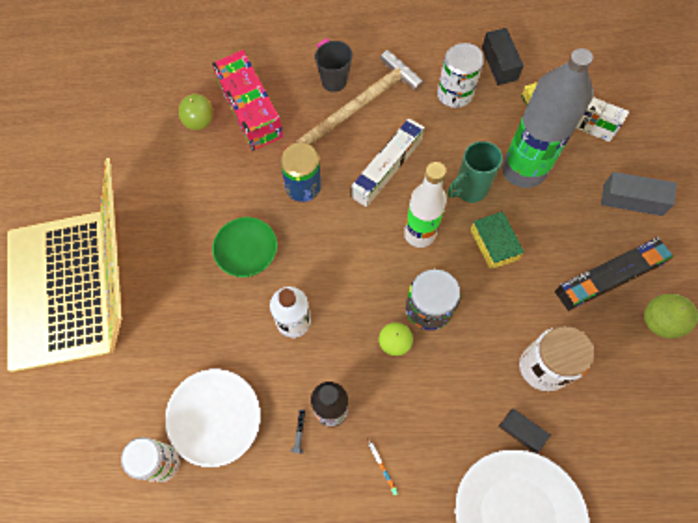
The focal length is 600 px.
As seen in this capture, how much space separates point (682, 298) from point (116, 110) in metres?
1.175

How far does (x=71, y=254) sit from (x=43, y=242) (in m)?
0.071

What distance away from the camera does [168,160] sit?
126.8 cm

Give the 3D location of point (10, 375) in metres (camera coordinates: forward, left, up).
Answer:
(1.083, 0.660, -0.220)

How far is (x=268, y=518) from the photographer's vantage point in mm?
991

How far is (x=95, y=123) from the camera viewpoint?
1308mm

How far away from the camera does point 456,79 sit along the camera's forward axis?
1228 millimetres

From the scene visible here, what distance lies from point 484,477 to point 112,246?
0.737 meters

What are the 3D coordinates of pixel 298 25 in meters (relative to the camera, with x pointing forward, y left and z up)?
(1.404, 0.120, 0.541)

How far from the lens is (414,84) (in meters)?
1.308

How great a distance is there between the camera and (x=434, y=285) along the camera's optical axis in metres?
1.053

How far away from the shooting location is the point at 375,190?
1202 millimetres

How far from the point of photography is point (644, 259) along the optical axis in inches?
44.71

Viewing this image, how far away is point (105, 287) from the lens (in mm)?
1140

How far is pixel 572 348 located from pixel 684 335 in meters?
0.233

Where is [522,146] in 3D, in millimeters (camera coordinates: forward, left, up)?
(1139, -304, 205)
